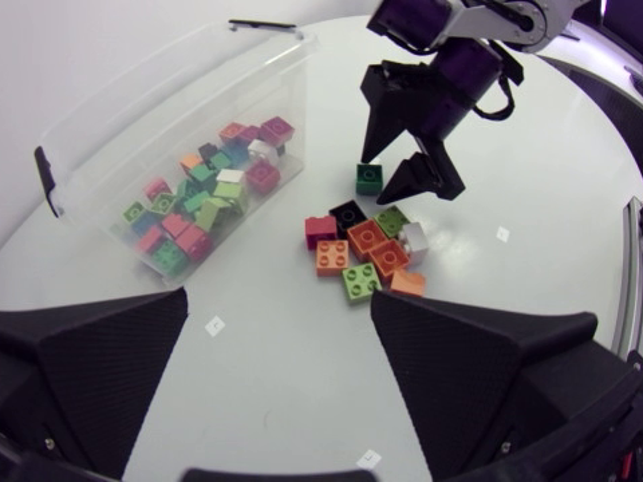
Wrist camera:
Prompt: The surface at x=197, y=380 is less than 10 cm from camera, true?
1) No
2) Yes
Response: 1) No

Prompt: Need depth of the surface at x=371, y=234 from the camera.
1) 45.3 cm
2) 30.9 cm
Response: 2) 30.9 cm

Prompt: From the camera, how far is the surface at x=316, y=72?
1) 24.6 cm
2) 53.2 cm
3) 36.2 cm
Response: 2) 53.2 cm

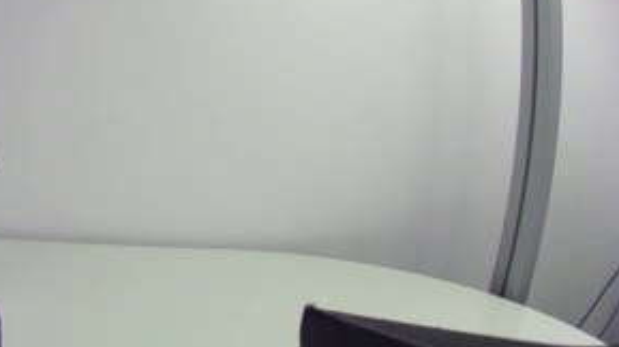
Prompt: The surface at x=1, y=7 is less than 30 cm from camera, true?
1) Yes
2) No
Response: 2) No

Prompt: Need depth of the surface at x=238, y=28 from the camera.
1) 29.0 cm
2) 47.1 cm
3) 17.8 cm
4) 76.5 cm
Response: 4) 76.5 cm

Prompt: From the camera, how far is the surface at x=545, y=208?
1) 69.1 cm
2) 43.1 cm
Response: 1) 69.1 cm

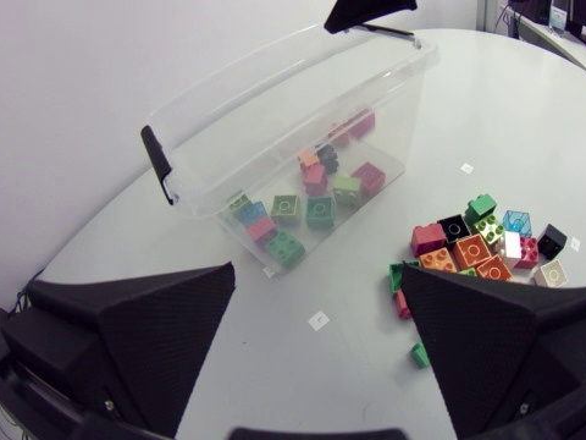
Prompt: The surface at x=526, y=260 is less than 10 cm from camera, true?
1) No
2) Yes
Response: 1) No

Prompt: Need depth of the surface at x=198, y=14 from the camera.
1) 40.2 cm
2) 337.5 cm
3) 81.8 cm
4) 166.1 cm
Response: 1) 40.2 cm

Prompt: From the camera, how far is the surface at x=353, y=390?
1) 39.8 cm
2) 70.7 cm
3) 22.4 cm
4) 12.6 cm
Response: 3) 22.4 cm

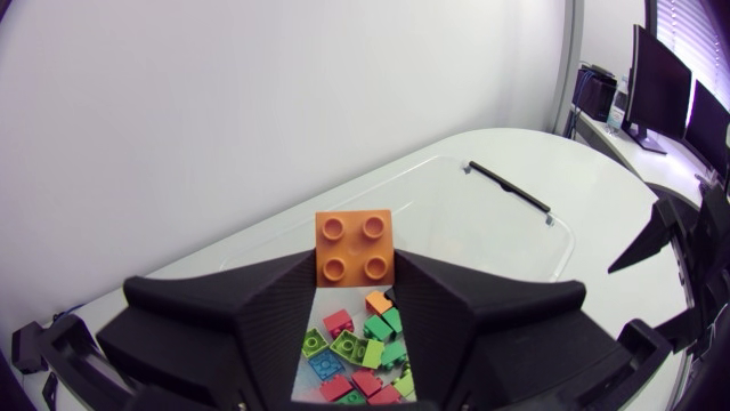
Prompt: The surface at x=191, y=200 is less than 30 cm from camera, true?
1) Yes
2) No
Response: 2) No

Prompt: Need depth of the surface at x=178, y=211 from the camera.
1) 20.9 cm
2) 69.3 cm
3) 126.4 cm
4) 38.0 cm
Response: 4) 38.0 cm

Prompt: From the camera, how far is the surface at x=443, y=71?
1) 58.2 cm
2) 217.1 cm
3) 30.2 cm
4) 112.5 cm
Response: 1) 58.2 cm

